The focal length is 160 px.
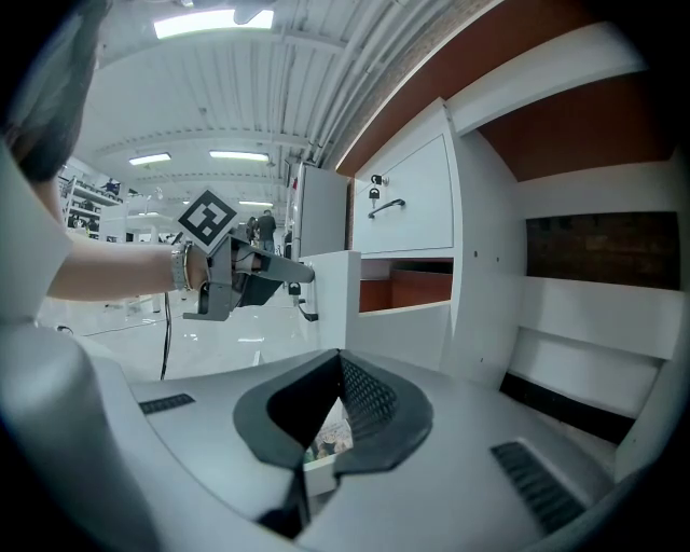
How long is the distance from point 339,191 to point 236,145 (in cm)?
267.2

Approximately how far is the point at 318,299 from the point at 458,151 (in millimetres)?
289

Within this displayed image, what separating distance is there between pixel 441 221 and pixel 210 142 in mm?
4097

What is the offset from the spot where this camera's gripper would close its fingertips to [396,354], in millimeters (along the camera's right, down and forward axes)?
(64, 33, 47)

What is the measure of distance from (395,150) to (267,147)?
364.4 cm

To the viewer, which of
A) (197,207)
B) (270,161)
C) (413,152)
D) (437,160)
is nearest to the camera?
(197,207)

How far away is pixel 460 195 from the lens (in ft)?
0.558

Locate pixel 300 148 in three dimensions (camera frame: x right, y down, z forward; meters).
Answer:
(-0.875, -2.632, 2.959)

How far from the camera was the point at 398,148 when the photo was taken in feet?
0.905

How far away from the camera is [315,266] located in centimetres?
23.3

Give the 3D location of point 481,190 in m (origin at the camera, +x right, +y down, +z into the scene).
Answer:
(0.215, -0.124, 0.189)

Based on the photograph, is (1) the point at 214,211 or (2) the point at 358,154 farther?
(2) the point at 358,154

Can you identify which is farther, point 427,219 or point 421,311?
point 427,219

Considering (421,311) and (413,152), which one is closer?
(421,311)

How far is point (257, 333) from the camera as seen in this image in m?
0.924

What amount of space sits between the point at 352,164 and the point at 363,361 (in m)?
0.486

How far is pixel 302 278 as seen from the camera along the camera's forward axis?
22.8cm

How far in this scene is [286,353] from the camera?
749 millimetres

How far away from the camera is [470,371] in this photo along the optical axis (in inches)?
8.44

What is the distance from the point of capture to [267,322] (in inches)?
43.71

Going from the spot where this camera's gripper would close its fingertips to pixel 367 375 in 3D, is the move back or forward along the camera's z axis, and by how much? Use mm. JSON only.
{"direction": "back", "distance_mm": 31}

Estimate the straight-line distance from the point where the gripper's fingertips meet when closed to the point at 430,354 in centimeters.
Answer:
14.6

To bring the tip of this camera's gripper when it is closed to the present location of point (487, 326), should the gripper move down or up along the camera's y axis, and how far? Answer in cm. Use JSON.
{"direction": "down", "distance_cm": 4.2}

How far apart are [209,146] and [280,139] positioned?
1502 millimetres

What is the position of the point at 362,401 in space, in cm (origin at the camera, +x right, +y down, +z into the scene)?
(1.2, 7.2, 7.6)

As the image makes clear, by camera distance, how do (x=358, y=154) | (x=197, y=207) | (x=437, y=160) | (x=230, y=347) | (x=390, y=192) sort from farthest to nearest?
(x=230, y=347)
(x=358, y=154)
(x=390, y=192)
(x=437, y=160)
(x=197, y=207)

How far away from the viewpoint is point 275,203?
3.996 meters
